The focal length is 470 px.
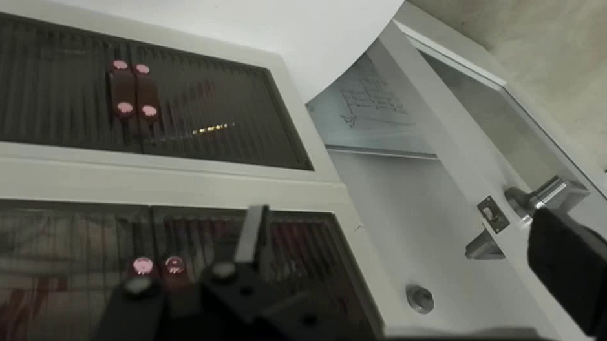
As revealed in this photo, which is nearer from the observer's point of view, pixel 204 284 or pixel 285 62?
pixel 204 284

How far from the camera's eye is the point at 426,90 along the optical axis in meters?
0.939

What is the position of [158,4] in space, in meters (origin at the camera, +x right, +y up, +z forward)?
(-0.185, 0.212, 0.609)

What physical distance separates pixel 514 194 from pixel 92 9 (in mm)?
666

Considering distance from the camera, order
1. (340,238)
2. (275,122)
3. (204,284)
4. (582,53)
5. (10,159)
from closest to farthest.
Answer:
(204,284) < (10,159) < (340,238) < (275,122) < (582,53)

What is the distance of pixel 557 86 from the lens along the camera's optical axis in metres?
2.242

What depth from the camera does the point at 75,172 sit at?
0.409 meters

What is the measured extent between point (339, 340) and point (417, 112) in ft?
2.789

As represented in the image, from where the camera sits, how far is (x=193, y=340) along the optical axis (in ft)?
0.368

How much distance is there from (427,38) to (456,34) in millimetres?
442

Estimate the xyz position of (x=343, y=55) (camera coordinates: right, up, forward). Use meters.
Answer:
(0.065, 0.186, 0.769)

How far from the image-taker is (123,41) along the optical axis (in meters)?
0.578

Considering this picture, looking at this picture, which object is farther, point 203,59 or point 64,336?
point 203,59

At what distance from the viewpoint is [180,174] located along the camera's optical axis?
1.510 ft

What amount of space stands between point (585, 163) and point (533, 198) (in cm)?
81.8

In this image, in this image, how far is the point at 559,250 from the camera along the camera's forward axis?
0.465 feet

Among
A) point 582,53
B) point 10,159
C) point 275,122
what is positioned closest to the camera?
point 10,159

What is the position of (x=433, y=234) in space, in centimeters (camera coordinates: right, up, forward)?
(32.0, -15.9, 116.4)

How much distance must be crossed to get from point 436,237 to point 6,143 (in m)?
0.977

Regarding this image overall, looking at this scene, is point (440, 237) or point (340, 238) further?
point (440, 237)

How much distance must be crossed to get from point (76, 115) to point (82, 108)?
12mm

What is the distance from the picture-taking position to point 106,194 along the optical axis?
0.409 m

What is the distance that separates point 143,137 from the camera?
0.474 meters
